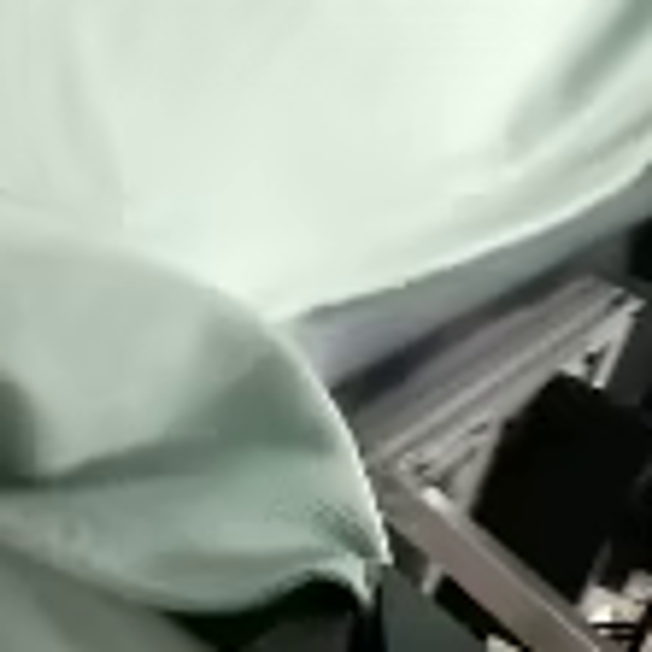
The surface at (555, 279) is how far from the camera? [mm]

The camera is 761 millimeters from the surface at (555, 279).

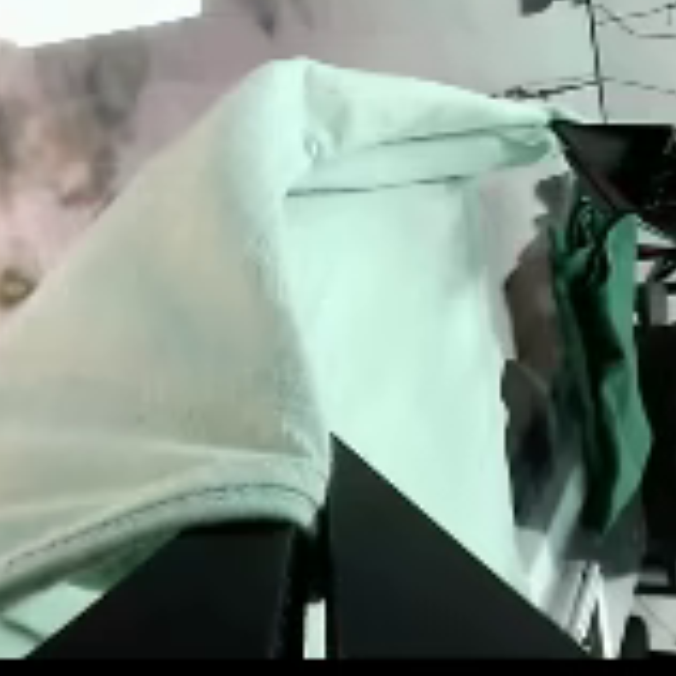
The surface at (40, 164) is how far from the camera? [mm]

The camera is 379 millimeters from the surface at (40, 164).

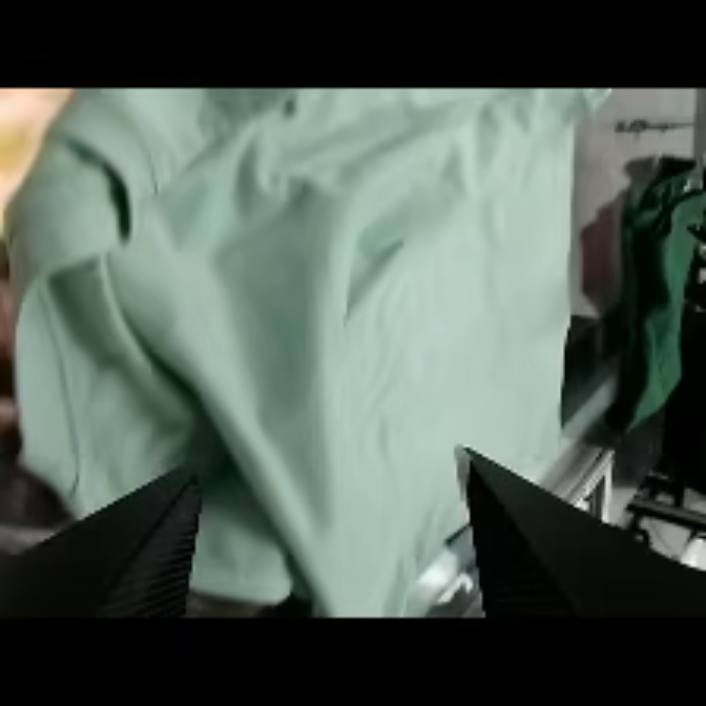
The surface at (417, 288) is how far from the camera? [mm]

The camera is 536 millimeters from the surface at (417, 288).

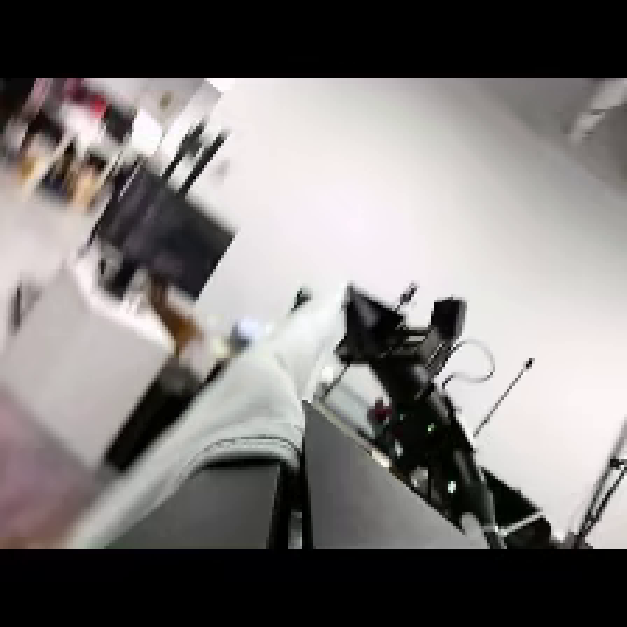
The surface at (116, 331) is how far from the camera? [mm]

The camera is 2286 millimeters from the surface at (116, 331).

